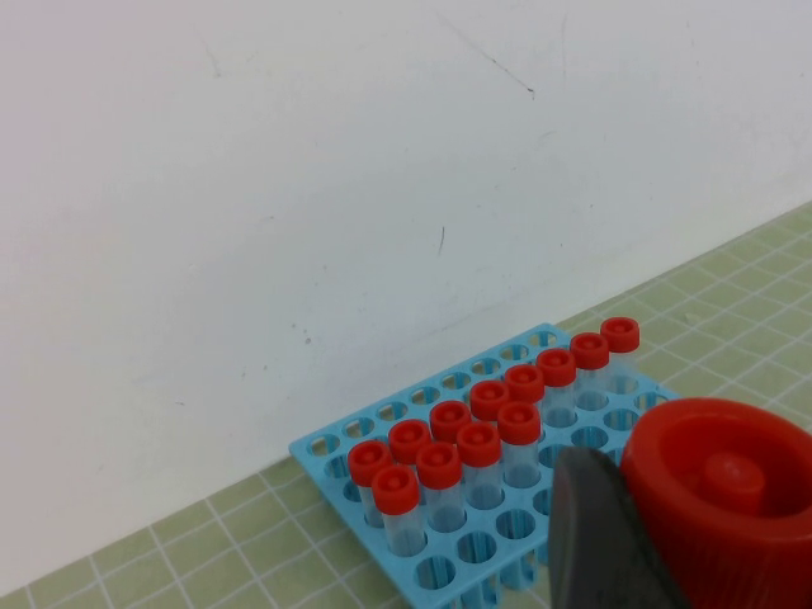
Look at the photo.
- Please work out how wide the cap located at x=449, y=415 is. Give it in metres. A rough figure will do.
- 0.03 metres
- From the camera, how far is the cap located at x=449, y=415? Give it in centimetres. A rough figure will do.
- 58 centimetres
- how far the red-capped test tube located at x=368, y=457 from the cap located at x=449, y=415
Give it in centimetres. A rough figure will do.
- 7 centimetres
